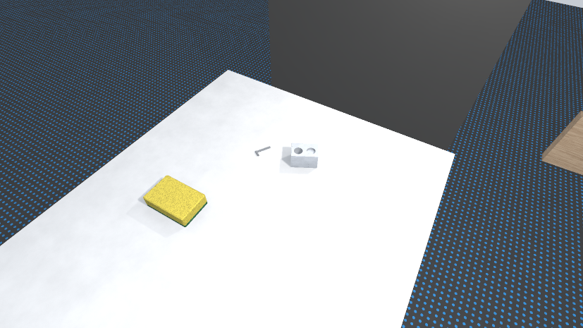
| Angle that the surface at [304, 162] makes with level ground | 90° |
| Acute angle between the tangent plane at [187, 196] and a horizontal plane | 0° |
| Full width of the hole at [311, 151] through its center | 2 centimeters |
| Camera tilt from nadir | 40° |
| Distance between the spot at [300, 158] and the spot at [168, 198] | 31 centimeters |
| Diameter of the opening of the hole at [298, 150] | 2 centimeters |
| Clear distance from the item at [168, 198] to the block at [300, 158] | 22 centimeters |
